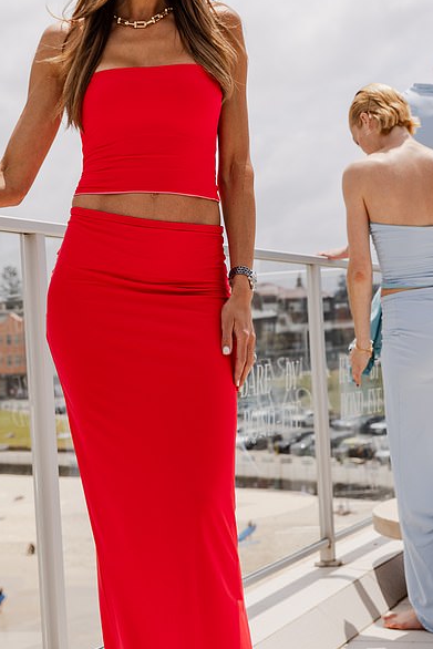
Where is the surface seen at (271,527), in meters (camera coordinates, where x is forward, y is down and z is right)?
(4.06, 0.70, 0.19)

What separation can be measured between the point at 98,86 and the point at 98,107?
1.7 inches

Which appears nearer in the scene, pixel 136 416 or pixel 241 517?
pixel 136 416

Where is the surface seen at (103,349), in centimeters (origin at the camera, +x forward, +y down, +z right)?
(212, 5, -21)

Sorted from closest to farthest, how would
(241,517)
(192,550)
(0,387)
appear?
(192,550) < (0,387) < (241,517)

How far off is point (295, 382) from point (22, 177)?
7.21 ft

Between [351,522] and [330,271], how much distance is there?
1074 mm

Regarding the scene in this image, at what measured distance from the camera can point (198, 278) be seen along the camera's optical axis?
2.16 metres

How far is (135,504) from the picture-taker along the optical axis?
82.1 inches

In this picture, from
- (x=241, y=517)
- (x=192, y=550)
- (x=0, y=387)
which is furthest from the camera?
(x=241, y=517)

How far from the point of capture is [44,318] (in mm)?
2632

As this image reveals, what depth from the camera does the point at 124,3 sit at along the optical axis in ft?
7.58

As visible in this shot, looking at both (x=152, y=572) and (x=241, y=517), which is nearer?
(x=152, y=572)

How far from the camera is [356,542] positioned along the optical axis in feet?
16.0

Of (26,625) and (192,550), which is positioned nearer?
(192,550)

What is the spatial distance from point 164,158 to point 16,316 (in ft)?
2.06

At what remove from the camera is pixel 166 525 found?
207cm

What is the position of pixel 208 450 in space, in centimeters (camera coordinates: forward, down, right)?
(209, 22, -1)

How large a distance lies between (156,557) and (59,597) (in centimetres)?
63

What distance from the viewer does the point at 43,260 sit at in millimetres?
2611

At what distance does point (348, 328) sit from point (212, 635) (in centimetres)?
298

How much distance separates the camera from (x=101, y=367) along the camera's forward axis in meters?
2.12

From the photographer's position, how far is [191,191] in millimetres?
2176
